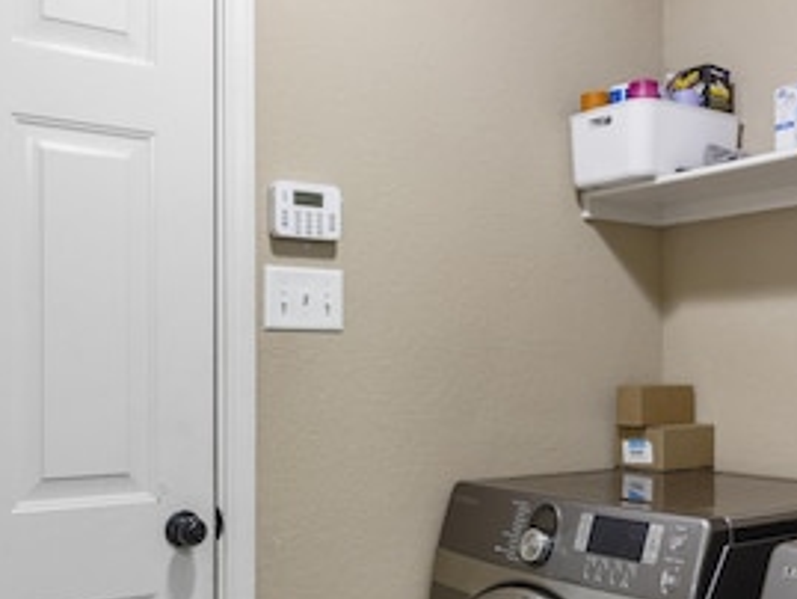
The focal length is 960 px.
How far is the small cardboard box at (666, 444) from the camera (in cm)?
227.0
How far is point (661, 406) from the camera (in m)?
2.323
